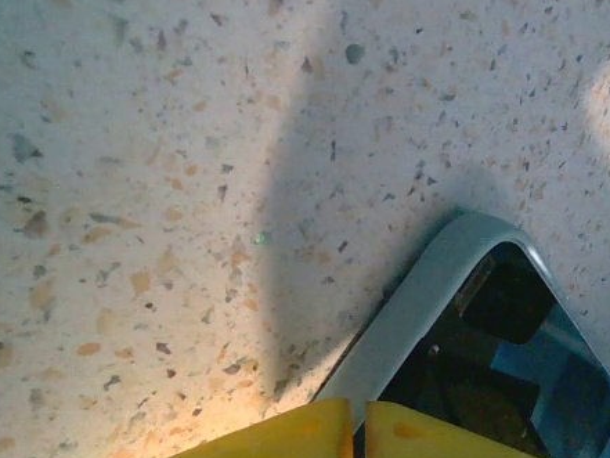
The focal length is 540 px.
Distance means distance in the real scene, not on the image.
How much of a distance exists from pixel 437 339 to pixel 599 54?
0.080 metres

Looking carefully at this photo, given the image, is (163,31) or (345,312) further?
(345,312)

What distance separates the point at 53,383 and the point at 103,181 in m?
0.027

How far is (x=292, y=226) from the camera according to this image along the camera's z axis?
0.084m

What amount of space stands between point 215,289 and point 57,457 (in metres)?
0.030

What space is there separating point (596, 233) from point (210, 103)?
134 millimetres

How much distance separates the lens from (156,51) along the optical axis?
63 mm

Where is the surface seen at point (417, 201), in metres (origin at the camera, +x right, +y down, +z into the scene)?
(0.021, -0.005, 0.100)

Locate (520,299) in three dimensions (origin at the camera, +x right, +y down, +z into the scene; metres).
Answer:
(0.046, 0.015, 0.112)

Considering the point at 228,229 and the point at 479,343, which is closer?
the point at 228,229

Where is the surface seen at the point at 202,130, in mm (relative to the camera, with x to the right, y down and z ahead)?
(-13, -12, 70)

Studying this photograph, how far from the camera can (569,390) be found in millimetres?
150

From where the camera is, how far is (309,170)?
0.082 m

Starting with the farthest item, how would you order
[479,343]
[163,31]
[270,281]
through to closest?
1. [479,343]
2. [270,281]
3. [163,31]

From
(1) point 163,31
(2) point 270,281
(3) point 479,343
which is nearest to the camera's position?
(1) point 163,31

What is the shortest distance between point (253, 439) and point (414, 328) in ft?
0.118

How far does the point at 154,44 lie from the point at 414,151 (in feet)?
0.161

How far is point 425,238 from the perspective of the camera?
0.105m

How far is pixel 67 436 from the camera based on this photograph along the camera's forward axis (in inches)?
2.88

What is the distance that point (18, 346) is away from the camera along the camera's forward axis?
0.065m

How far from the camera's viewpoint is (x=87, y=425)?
7.5cm

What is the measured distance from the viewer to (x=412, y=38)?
3.37 inches
